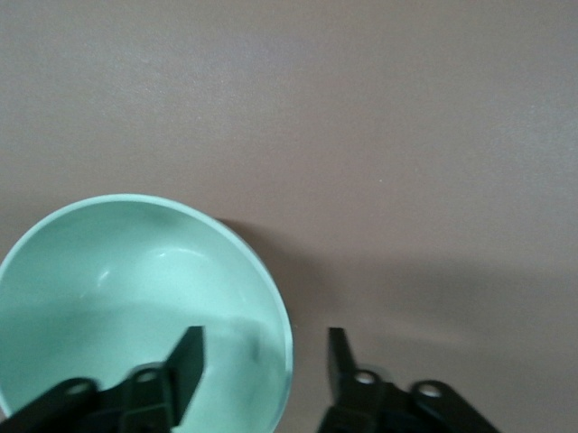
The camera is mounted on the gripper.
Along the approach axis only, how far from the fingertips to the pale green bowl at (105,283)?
25 millimeters.
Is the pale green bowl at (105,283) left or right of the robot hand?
Left.
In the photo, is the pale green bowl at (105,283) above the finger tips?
Yes.
